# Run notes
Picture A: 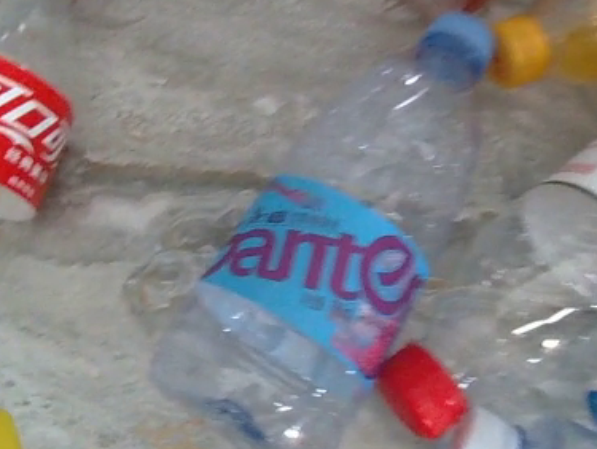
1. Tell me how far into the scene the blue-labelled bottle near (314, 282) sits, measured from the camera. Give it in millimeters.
197
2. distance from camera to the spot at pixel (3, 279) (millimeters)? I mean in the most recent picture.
264
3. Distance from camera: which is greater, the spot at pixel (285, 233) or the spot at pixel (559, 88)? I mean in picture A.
spot at pixel (559, 88)
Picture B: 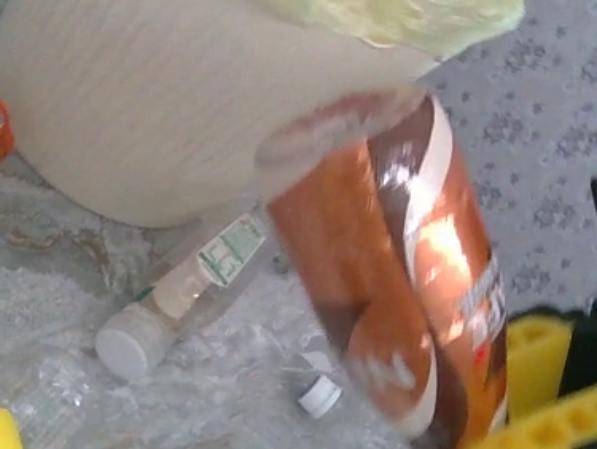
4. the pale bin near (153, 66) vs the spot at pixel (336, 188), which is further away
pale bin near (153, 66)
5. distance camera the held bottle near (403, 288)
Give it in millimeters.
168
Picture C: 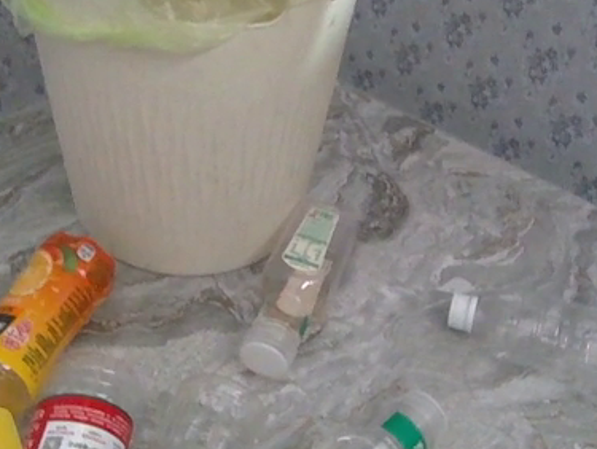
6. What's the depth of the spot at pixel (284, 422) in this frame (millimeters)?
460
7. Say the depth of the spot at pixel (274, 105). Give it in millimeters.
447
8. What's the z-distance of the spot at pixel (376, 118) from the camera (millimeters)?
783
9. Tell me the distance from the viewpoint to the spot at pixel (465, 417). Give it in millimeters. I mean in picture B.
192
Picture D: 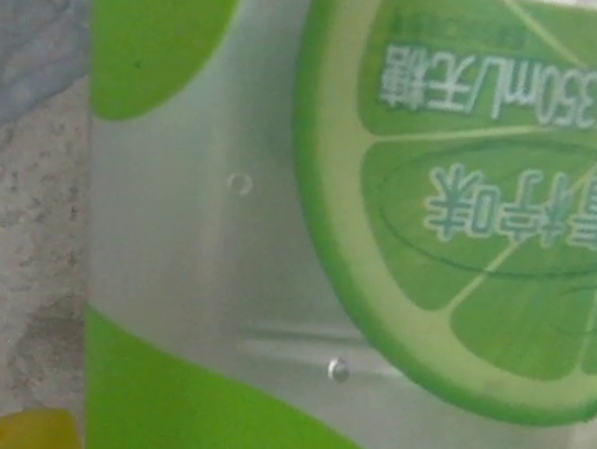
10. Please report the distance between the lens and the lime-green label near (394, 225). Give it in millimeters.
47
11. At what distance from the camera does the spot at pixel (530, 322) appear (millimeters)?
51
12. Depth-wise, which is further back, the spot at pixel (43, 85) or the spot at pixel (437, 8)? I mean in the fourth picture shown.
spot at pixel (43, 85)
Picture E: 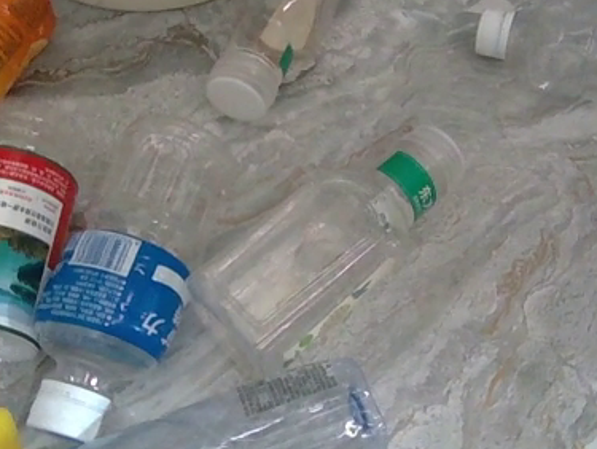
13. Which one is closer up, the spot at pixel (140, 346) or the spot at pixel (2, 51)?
spot at pixel (140, 346)
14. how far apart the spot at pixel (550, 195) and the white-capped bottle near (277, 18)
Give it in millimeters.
197
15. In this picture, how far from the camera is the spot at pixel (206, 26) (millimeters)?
439
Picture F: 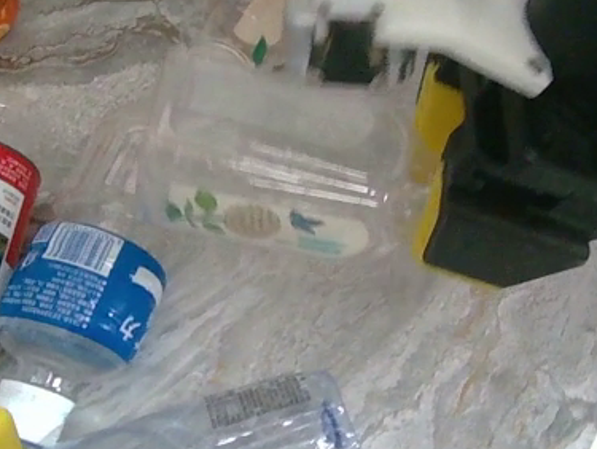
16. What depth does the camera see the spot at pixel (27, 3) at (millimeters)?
423
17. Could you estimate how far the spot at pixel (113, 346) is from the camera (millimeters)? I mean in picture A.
258
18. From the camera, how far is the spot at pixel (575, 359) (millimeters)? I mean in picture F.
325
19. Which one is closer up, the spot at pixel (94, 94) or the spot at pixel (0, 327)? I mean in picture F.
spot at pixel (0, 327)
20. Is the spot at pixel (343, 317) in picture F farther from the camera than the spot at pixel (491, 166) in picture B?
no
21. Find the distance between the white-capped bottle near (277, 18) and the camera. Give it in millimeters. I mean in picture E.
375
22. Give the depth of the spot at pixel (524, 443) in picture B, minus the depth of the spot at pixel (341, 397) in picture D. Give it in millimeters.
144
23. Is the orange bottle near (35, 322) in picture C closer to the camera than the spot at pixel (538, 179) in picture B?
yes
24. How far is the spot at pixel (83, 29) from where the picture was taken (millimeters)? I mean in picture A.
308
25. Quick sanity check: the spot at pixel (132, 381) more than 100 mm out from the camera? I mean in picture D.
no
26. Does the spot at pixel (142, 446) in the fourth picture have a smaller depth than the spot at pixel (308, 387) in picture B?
yes
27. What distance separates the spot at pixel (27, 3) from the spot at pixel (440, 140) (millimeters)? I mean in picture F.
315
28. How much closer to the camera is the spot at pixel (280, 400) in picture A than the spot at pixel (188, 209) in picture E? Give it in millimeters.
169
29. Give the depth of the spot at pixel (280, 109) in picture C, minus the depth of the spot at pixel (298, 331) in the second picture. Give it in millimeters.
-102
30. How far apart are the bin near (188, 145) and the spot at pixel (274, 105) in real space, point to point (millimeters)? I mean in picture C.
67
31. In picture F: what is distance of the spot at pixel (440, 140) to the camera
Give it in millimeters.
257
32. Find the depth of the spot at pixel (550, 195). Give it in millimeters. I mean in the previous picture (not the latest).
375
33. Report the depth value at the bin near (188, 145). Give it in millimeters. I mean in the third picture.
446
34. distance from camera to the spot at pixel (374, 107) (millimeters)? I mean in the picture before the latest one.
406
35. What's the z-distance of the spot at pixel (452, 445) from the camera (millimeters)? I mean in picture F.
300
